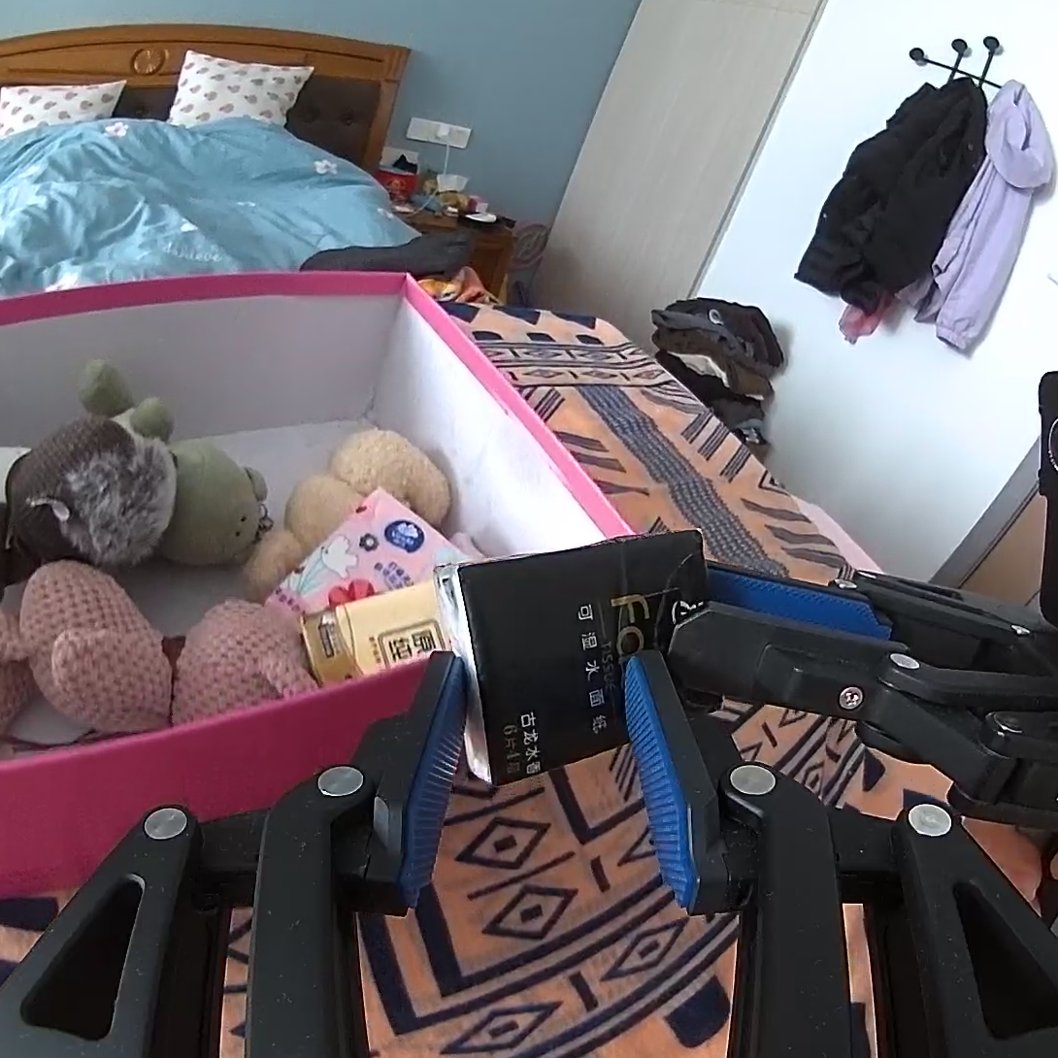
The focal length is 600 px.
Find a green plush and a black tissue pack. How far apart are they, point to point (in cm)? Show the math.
Green plush: at (208, 493), depth ≈ 21.0 cm
Black tissue pack: at (567, 658), depth ≈ 11.5 cm
Offset across the image ≈ 14.5 cm
Depth offset = 21.0 - 11.5 = 9.5 cm
Straight-line distance = √(offset across the image² + depth offset²) = √(14.5² + 9.5²) = 17.3 cm
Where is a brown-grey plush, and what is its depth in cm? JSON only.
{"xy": [82, 503], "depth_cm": 15.0}
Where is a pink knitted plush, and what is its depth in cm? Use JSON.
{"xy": [62, 648], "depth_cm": 12.3}
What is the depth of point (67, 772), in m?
0.09
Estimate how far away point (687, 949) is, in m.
0.19
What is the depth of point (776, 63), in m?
1.33
